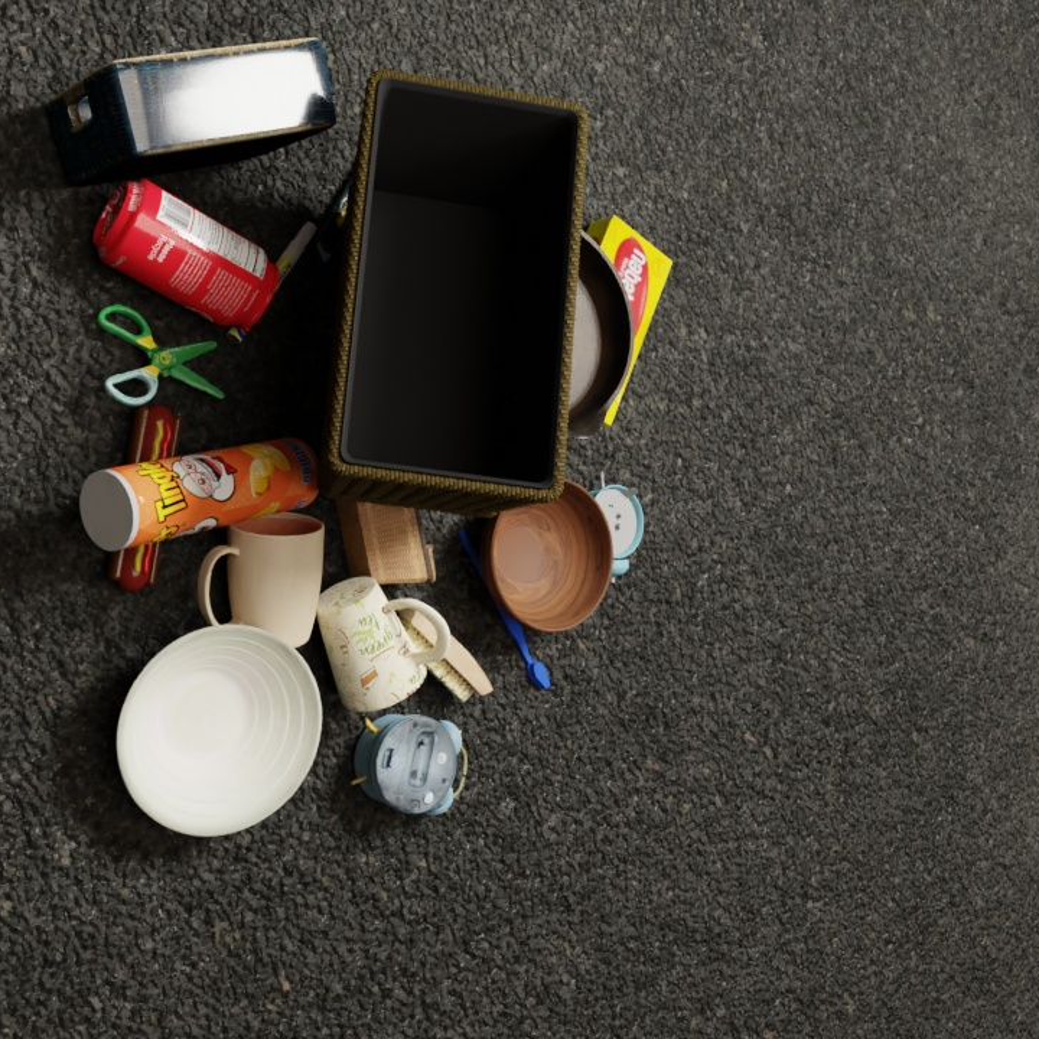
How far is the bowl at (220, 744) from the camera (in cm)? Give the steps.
Edges: (219, 624), (219, 836)
Actual size: about 17.6 cm
Apparent size = 836 - 624 = 212 px
Focal length: about 1320 px
Depth = focal length * actual size / apparent size = 1320 * 17.6 / 212 = 109.6 cm
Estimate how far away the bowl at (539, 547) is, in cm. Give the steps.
Edges: (566, 481), (566, 630)
Actual size: about 14.5 cm
Apparent size = 630 - 481 = 149 px
Depth = focal length * actual size / apparent size = 1320 * 14.5 / 149 = 128.5 cm
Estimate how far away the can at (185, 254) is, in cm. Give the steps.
Edges: (103, 208), (268, 305)
Actual size: about 15.7 cm
Apparent size = sqrt((268 - 103)^2 + (305 - 208)^2) = 191 px
Depth = focal length * actual size / apparent size = 1320 * 15.7 / 191 = 108.5 cm
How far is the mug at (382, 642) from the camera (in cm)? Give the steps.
Edges: (367, 576), (367, 713)
Actual size: about 12.0 cm
Apparent size = 713 - 576 = 137 px
Depth = focal length * actual size / apparent size = 1320 * 12.0 / 137 = 115.6 cm
